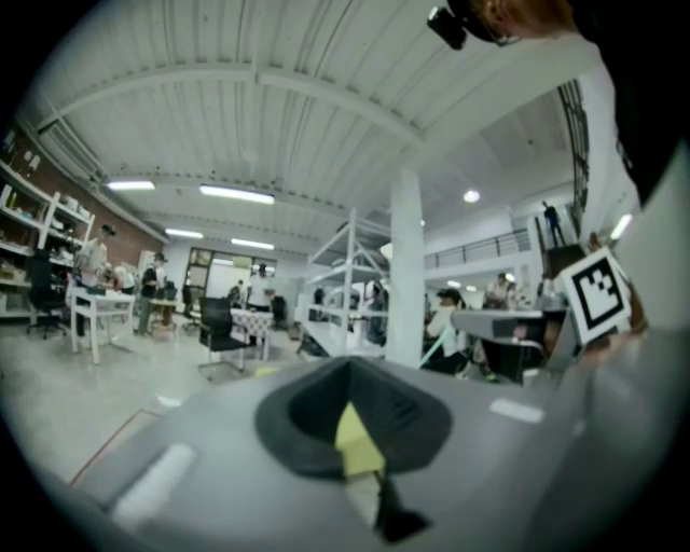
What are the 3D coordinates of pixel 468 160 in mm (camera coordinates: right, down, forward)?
(2196, -2102, 2150)

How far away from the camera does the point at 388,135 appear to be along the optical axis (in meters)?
1.427

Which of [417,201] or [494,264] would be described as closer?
[417,201]

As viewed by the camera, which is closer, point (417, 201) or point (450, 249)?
point (417, 201)

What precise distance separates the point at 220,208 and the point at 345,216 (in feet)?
9.442

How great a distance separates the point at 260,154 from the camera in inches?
67.90

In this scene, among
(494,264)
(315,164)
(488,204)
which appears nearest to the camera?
(315,164)

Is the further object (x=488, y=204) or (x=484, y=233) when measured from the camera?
(x=484, y=233)

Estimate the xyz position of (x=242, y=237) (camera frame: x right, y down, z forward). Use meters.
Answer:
(-2.810, -1.039, 3.875)

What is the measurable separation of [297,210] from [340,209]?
93.7 centimetres

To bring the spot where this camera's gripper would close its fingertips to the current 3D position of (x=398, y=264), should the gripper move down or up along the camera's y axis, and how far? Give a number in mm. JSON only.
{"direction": "up", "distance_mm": 161}

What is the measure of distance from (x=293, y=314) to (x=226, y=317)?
11.603 feet

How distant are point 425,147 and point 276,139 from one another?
66.13 inches

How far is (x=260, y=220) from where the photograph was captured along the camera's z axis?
11.850ft

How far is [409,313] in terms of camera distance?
4.387 feet

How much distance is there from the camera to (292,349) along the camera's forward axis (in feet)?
10.120

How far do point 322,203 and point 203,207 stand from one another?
9.467 ft

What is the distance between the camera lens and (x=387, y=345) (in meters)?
1.413

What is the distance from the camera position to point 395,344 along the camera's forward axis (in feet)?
4.378

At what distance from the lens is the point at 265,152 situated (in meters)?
1.699

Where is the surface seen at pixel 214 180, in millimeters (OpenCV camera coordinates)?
(-2252, -1630, 2069)

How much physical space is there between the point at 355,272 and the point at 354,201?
171.2 centimetres

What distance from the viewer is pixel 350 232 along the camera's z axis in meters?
1.460

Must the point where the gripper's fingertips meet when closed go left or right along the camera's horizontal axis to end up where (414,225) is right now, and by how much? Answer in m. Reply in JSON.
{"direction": "right", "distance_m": 0.657}

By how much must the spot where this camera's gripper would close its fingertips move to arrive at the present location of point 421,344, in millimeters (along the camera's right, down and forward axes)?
(669, 570, 1235)

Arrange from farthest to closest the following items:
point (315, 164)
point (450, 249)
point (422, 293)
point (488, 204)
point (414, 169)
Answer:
point (450, 249)
point (488, 204)
point (315, 164)
point (414, 169)
point (422, 293)

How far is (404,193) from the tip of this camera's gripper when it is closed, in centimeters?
176.9
